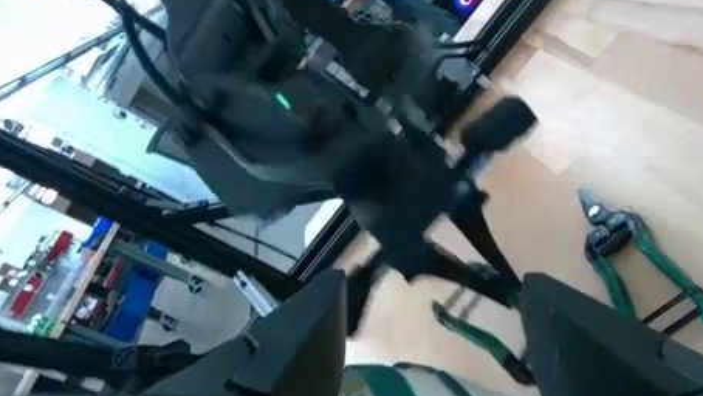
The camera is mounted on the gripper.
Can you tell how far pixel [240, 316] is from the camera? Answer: roughly 141.5 inches
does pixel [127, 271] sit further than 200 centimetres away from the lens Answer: yes
